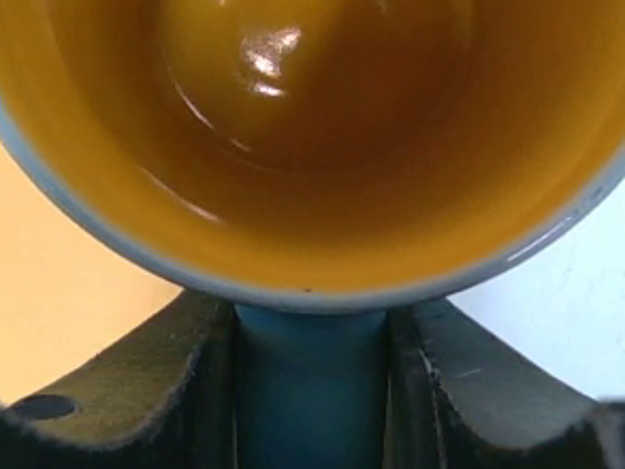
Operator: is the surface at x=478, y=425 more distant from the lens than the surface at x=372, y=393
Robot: no
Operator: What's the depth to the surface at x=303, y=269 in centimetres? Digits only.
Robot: 9.8
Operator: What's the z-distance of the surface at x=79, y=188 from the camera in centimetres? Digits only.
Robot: 9.1
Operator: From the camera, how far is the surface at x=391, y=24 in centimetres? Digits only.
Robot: 13.9
